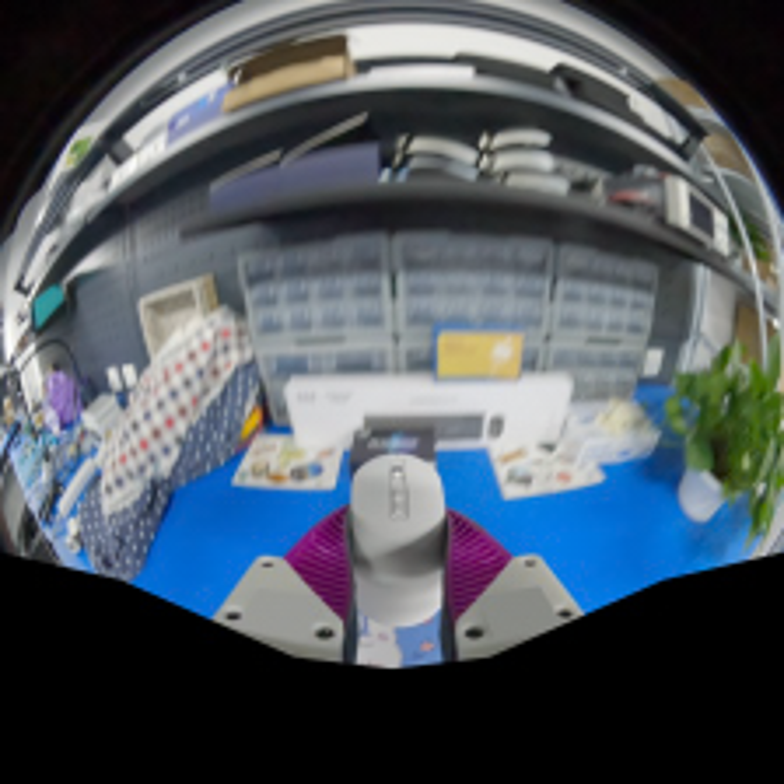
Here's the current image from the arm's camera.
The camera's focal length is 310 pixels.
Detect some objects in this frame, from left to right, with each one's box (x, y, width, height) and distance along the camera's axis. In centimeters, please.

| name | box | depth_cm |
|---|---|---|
| checkered cloth | [102, 308, 150, 210] | 48.7 |
| purple object | [210, 144, 172, 70] | 33.4 |
| clear plastic container | [238, 234, 154, 112] | 50.5 |
| clear plastic container | [259, 343, 137, 84] | 58.5 |
| purple object | [284, 508, 70, 115] | 10.2 |
| clear plastic container | [392, 231, 161, 109] | 48.5 |
| clear plastic container | [396, 340, 146, 34] | 56.0 |
| yellow box | [434, 329, 91, 49] | 48.0 |
| purple object | [444, 511, 67, 112] | 10.0 |
| clear plastic container | [542, 340, 106, 59] | 55.3 |
| clear plastic container | [550, 276, 104, 64] | 48.7 |

